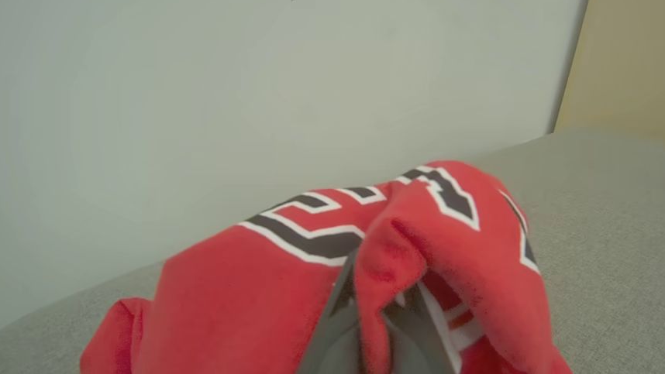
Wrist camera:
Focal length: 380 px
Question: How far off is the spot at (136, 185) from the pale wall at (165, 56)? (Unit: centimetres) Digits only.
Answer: 12.8

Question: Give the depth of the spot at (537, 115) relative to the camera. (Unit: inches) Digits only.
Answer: 31.8

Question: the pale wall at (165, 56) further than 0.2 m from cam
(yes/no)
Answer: yes

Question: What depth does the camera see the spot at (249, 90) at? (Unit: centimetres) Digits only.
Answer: 45.7

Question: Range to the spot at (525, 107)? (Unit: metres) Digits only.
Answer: 0.765

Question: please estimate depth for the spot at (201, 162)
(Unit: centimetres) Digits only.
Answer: 45.2

